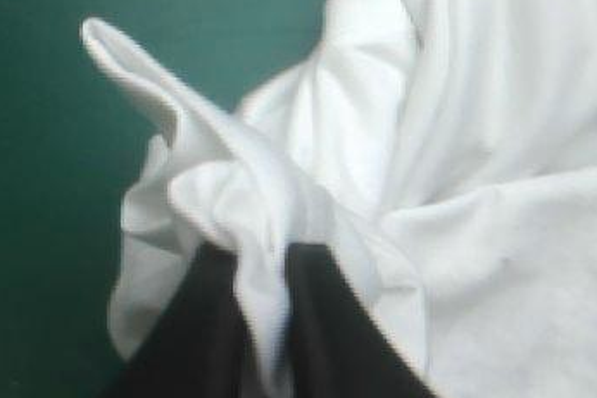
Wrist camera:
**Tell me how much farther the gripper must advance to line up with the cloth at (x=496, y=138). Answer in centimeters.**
16.2 cm

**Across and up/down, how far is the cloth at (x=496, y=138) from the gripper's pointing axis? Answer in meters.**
0.079 m to the right, then 0.049 m down

